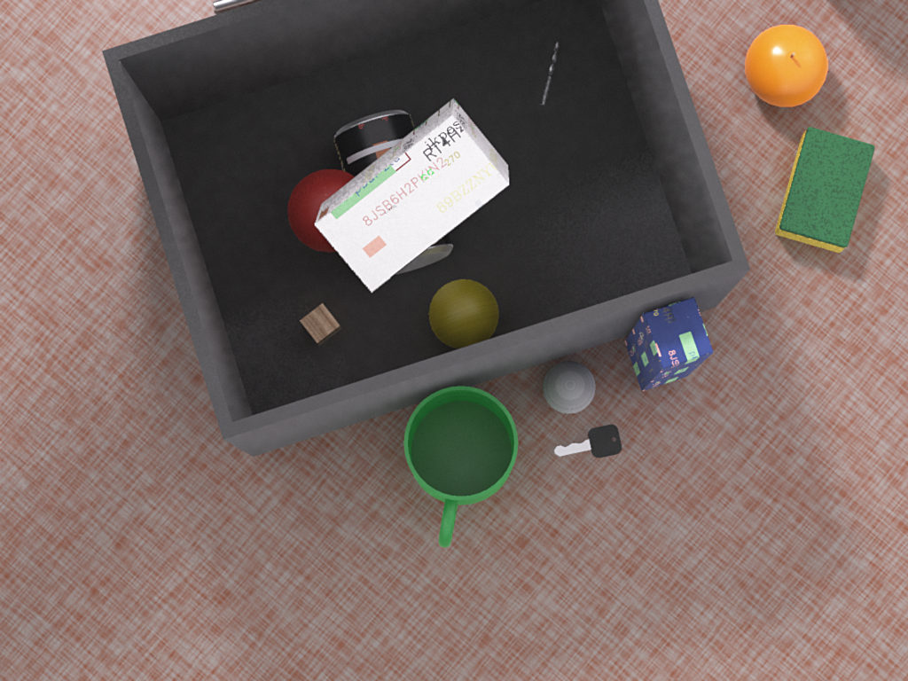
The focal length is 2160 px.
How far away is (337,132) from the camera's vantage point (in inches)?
68.99

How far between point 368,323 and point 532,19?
0.29 meters

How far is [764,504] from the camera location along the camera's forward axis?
1.77 meters

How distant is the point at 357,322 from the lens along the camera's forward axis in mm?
1781

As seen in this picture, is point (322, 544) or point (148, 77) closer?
point (148, 77)

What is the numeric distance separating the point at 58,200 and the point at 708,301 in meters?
0.54

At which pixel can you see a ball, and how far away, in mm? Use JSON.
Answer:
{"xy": [463, 313], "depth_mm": 1725}

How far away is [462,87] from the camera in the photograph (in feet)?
5.91

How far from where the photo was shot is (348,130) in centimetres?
173.8

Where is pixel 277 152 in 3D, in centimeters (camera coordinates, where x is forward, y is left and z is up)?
(179.7, 14.6, 15.6)

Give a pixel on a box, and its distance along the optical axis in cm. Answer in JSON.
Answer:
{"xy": [412, 195], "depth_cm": 160.5}

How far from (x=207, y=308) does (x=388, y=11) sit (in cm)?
27.3

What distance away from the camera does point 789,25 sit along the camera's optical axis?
5.789 ft

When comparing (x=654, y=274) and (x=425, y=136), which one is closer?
(x=425, y=136)

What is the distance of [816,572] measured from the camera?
1.76m

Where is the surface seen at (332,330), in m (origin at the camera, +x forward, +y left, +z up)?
(1.757, 0.099, 0.008)

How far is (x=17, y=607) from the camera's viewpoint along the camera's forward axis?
69.30 inches

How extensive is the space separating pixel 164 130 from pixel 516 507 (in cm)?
42.8
